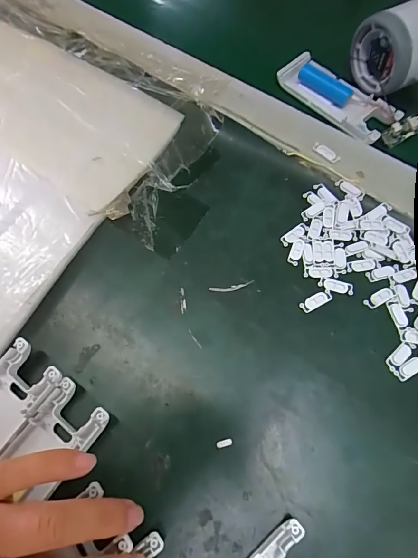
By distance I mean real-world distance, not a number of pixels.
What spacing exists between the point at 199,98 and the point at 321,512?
31.6cm

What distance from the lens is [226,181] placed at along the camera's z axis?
29.9 centimetres

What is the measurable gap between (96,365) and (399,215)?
0.242 metres

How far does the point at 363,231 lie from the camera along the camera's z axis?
0.885 feet

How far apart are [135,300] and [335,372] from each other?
0.474 feet

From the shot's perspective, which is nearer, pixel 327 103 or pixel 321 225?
pixel 321 225

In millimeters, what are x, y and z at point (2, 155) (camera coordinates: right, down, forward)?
(-170, -102, 300)

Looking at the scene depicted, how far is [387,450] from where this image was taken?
221 mm

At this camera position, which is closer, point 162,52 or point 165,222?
point 165,222

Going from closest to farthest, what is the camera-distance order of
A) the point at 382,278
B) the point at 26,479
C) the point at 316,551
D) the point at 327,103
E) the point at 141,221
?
the point at 26,479
the point at 316,551
the point at 382,278
the point at 141,221
the point at 327,103

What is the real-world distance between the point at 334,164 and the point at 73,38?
0.272m

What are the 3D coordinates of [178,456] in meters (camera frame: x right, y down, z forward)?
(-0.019, 0.108, 0.223)

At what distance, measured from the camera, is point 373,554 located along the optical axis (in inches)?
7.92

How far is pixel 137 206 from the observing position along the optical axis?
0.291 meters

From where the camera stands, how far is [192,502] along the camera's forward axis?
213mm

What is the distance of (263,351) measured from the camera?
24.4 cm

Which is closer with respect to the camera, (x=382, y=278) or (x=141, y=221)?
(x=382, y=278)

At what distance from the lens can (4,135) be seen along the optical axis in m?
0.309

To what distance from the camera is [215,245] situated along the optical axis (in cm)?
27.8

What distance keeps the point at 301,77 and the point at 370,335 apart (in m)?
0.230

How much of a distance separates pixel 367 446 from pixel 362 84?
0.967ft

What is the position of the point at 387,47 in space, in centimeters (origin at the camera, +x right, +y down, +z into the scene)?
(14.1, -18.2, 28.8)

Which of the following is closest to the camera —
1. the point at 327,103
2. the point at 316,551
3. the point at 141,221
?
the point at 316,551
